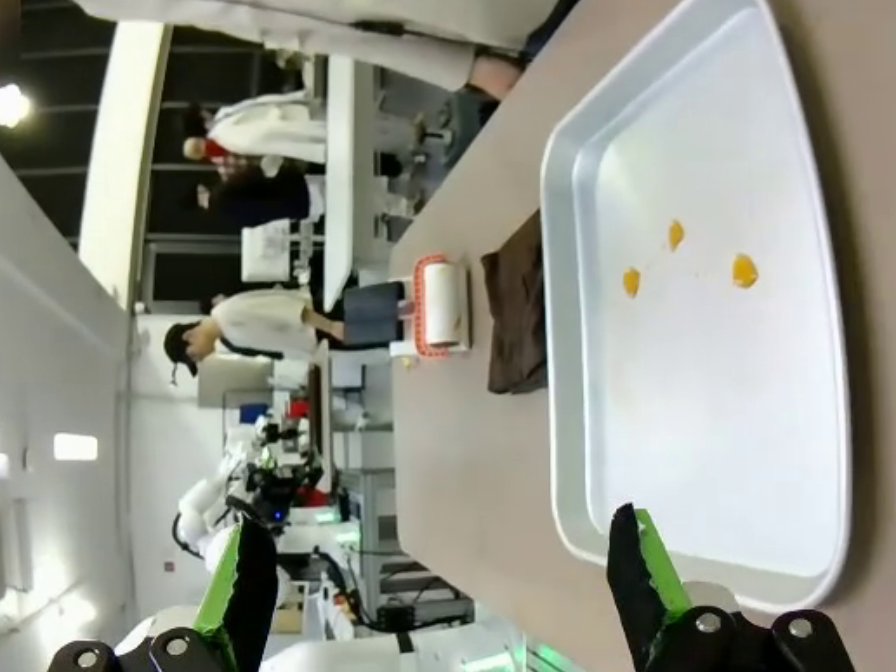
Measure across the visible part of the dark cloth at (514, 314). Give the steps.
True size ~ 16.5 cm
Edges: (510, 236), (519, 392)
Size in the image = sqrt((519 - 510)**2 + (392 - 236)**2) = 156 px
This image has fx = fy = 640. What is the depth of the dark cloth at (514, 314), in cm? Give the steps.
Distance = focal length * true size / size in the image = 640 * 16.5 / 156 = 67.7 cm
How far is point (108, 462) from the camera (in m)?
4.736
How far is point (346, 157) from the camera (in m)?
2.053
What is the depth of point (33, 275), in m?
3.384
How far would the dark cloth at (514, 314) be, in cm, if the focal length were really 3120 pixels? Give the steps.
Distance = focal length * true size / size in the image = 3120 * 16.5 / 156 = 330.0 cm
